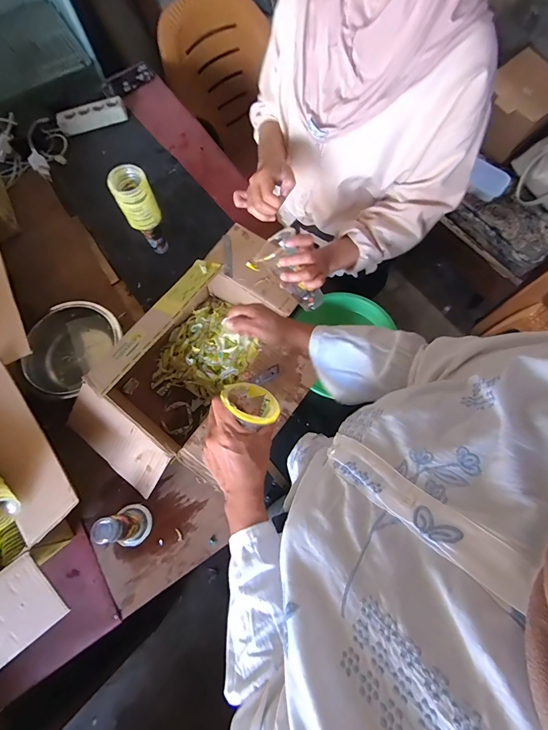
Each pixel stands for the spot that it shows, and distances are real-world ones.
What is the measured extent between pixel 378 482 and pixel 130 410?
518 millimetres

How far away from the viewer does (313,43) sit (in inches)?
19.68

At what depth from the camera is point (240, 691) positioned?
1.083ft

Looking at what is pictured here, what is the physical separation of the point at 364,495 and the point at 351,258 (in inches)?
17.08

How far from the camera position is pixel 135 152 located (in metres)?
1.006

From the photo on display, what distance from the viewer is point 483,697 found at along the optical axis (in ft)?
0.485

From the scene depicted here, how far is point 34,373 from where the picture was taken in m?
0.724

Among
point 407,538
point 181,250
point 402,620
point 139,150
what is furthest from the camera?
point 139,150

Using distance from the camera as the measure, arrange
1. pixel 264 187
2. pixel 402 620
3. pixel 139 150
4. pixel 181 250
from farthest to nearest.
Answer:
pixel 139 150, pixel 181 250, pixel 264 187, pixel 402 620

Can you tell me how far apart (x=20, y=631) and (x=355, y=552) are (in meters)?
0.641

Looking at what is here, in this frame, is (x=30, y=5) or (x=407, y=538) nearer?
(x=407, y=538)

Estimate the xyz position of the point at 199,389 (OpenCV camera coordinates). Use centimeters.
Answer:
(-16.5, 5.4, 75.3)

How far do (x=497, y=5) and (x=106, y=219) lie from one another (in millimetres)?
1744

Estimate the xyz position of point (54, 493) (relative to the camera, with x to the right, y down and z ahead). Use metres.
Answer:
(-0.370, 0.217, 0.572)

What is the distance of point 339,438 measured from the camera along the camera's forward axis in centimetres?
33.9

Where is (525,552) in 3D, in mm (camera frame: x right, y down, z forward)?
(132, 98, 178)

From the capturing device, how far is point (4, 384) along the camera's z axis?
0.632 meters

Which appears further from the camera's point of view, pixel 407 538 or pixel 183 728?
pixel 183 728

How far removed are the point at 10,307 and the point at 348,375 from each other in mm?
662

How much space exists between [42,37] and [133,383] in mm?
1403

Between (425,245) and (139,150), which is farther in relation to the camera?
(425,245)

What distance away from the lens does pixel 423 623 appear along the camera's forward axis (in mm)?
182

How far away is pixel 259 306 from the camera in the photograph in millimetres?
555
